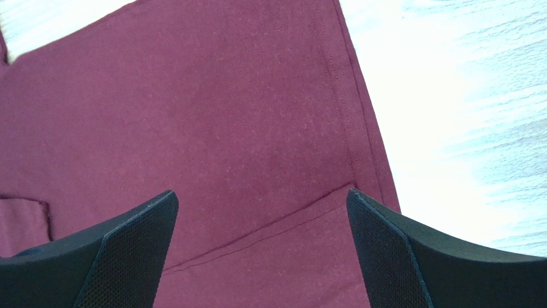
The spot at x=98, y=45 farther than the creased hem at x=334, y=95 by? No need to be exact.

about 50 mm

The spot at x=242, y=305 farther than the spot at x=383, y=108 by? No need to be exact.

about 44 mm

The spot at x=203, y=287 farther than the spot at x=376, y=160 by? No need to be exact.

about 48 mm

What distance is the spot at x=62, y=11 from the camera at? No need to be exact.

about 311 mm

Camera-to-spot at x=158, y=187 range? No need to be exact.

about 299 mm

